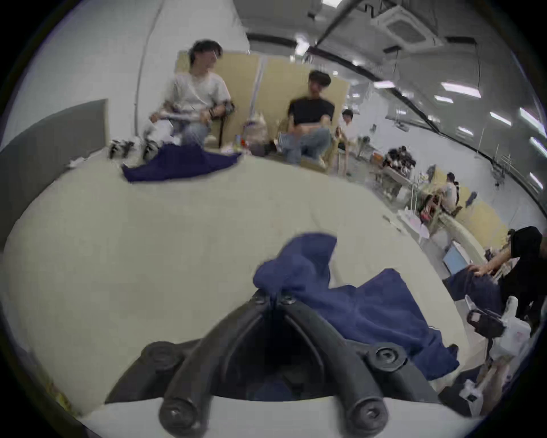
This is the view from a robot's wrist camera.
pixel 286,180 depth from viewpoint ... 0.71 m
est. distance pixel 351,206 to pixel 289,97 ... 1.50 m
dist pixel 333,125 to pixel 214,178 ... 1.61 m
pixel 351,206-pixel 289,97 closer to camera ... pixel 351,206
